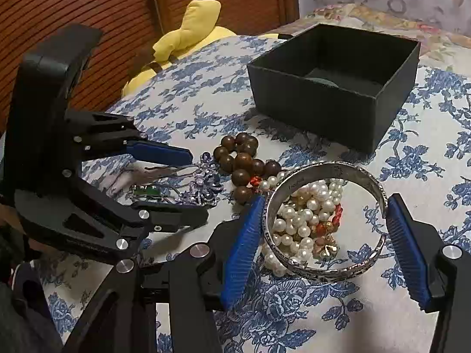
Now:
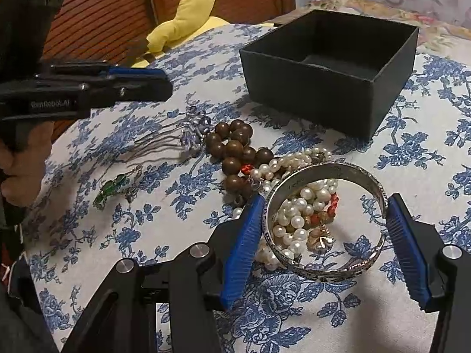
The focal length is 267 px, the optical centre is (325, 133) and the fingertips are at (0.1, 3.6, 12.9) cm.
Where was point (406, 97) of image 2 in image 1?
[408, 111]
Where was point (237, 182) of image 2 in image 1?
[246, 193]
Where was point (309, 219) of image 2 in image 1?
[315, 228]
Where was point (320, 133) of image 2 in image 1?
[325, 146]
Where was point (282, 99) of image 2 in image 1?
[288, 112]
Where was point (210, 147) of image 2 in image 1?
[219, 160]
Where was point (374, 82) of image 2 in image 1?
[377, 99]
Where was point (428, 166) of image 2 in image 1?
[427, 178]
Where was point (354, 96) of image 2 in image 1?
[357, 110]
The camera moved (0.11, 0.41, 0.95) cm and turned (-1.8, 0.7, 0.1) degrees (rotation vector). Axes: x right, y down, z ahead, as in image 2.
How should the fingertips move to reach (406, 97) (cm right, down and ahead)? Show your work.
Match in image 1: (408, 111)
Lens distortion: small
Without the rotation = (408, 111) rotated by (1.8, -0.7, -0.1) degrees = (405, 102)
Parallax in y = 102 - 97 = 5 px, too small to triangulate
Depth by eye ≈ 25.2 cm
Right of the camera ≈ 8.0 cm
Down from the camera ≈ -3.5 cm
From the fingertips = (right, down, depth) - fingertips = (8.0, -3.5, 25.2) - (0.1, 3.6, 12.9) = (7.9, -7.1, 12.3) cm
Between the fingers? no
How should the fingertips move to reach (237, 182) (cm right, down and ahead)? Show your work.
Match in image 1: (246, 193)
Lens distortion: small
Without the rotation = (246, 193) rotated by (1.8, -0.7, -0.1) degrees = (243, 185)
Parallax in x = 243 - 237 = 6 px, too small to triangulate
Depth by eye ≈ 16.5 cm
Right of the camera ≈ -5.7 cm
Down from the camera ≈ 3.2 cm
From the fingertips = (right, down, depth) - fingertips = (-5.7, 3.2, 16.5) - (0.1, 3.6, 12.9) = (-5.8, -0.4, 3.6) cm
Between the fingers? no
